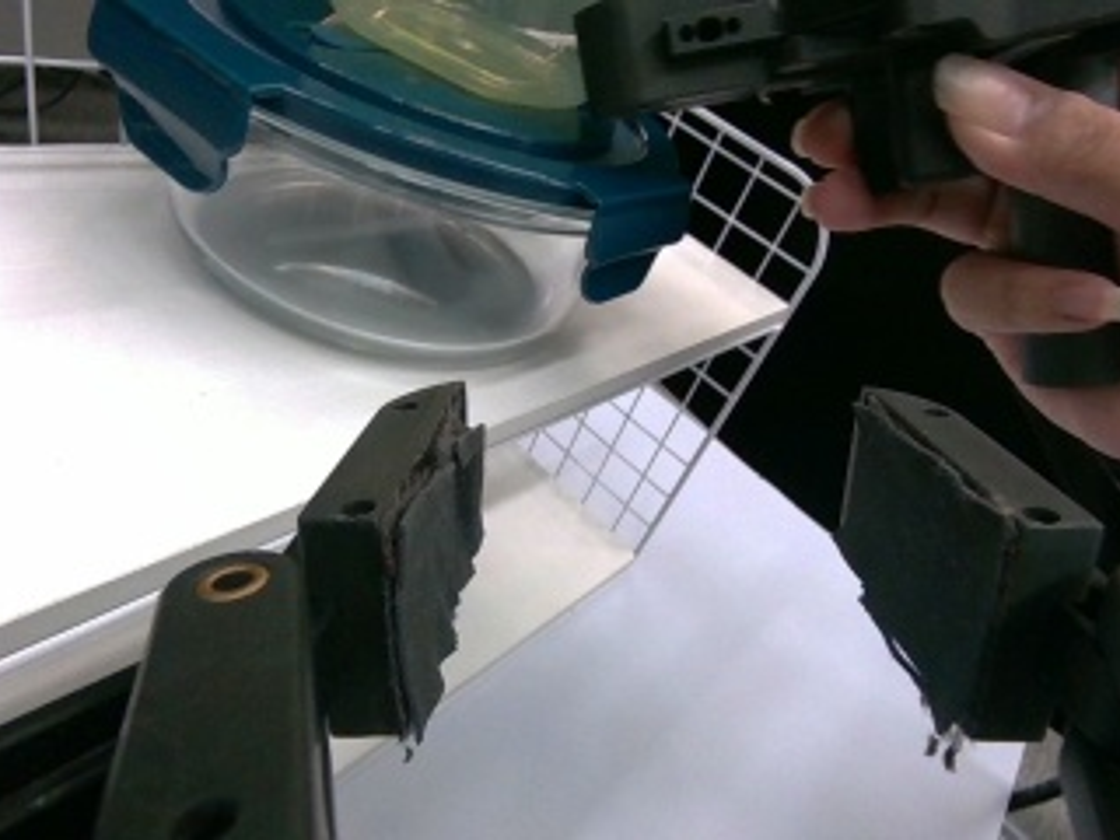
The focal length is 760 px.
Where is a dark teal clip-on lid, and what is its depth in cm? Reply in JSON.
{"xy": [208, 61], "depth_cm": 14.7}
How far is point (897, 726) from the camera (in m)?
0.464
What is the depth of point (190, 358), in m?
0.180
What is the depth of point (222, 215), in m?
0.205
